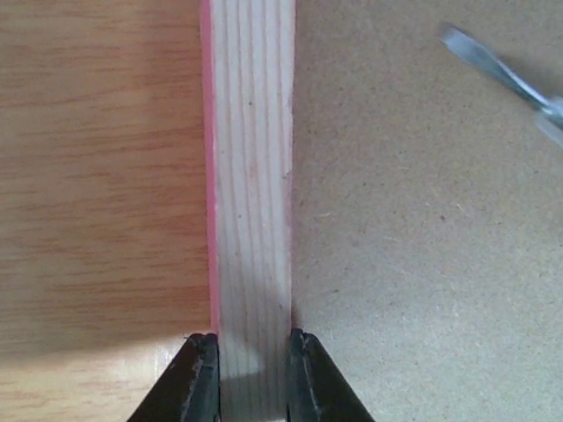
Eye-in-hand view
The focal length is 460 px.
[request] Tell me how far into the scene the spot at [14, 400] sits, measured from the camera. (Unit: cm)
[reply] 10.2cm.
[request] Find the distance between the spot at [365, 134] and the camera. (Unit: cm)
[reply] 9.7cm.
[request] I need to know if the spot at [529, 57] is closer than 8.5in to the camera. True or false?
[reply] True.
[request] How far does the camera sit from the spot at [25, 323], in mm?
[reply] 98mm.
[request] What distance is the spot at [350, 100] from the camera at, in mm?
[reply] 94mm.
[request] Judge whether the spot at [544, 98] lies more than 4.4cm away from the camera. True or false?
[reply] True.
